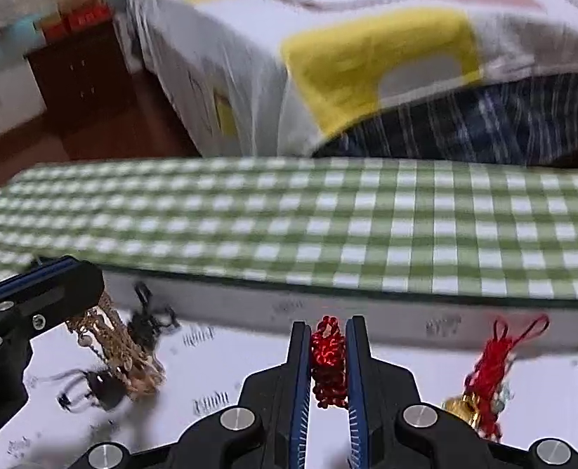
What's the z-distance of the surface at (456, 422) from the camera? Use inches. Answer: About 2.9in
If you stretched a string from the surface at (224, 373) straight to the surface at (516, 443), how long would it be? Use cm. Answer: About 13.9cm
